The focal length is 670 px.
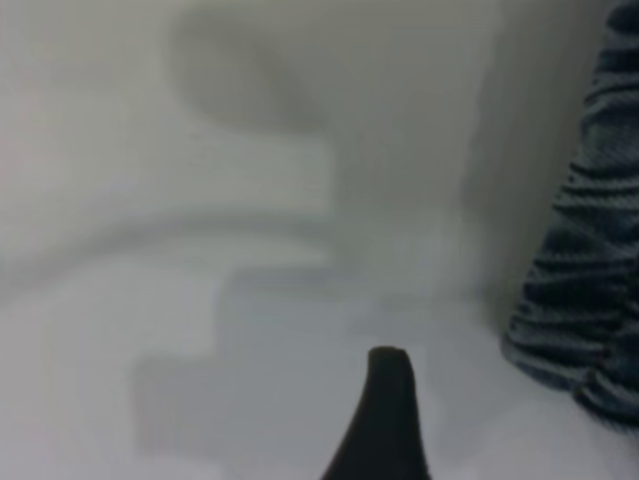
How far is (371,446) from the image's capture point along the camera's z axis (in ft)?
0.30

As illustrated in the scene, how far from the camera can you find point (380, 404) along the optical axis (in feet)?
0.34

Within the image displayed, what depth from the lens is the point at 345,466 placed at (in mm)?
89

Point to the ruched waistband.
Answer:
(612,258)

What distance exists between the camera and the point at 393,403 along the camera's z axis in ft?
0.34
